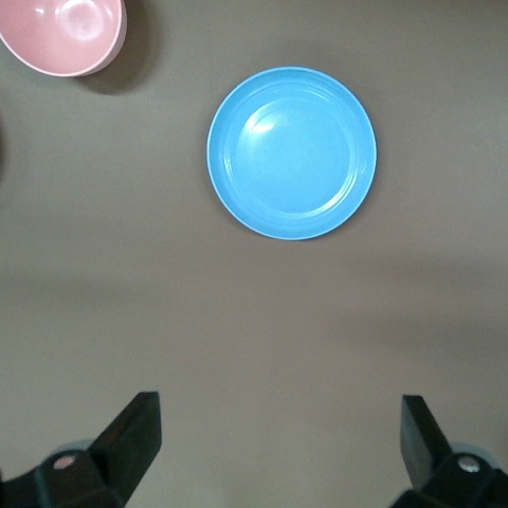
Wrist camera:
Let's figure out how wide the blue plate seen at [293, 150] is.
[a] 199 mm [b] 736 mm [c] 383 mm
[a] 199 mm
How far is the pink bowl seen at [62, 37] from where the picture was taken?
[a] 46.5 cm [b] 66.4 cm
[a] 46.5 cm
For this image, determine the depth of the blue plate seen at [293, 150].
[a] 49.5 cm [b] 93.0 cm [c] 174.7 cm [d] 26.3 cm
[a] 49.5 cm
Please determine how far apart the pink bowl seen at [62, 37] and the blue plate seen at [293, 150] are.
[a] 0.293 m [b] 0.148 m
[a] 0.293 m
